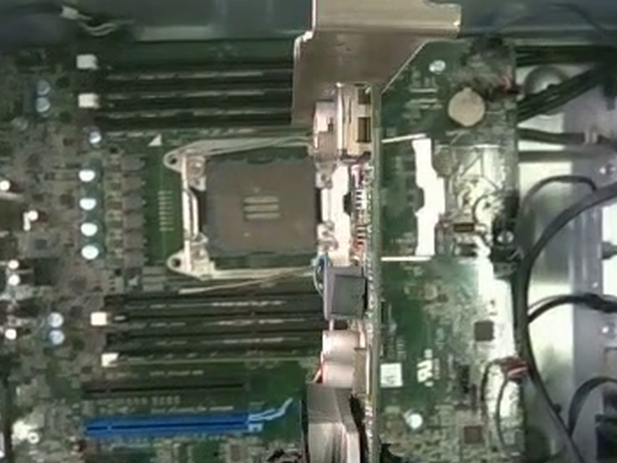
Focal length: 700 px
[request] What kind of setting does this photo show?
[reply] It shows the inside of an open computer, with a green circuit board in a metal case.
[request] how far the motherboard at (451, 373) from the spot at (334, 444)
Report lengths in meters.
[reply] 0.260 m
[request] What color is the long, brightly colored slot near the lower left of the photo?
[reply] The slot is blue.
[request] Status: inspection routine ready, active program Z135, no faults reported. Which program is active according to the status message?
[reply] Z135
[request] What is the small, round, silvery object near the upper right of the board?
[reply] It looks like a coin cell battery.
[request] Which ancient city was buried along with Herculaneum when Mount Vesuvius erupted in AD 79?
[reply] Pompeii
